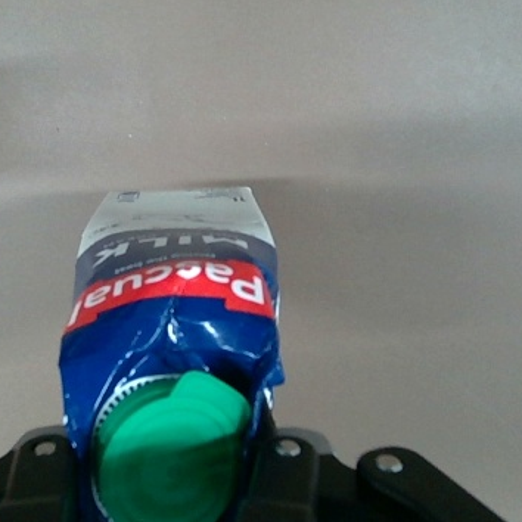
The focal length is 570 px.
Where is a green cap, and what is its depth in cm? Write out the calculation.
Pixel: (170, 446)
Opposite edges: (95, 458), (241, 458)
Size in the image = 241 - 95 = 146 px
True size ≈ 3.0 cm
Depth = focal length × true size / size in the image = 570 × 3.0 / 146 = 11.7 cm
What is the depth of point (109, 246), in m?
0.164
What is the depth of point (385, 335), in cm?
42.1
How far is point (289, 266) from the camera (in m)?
0.410
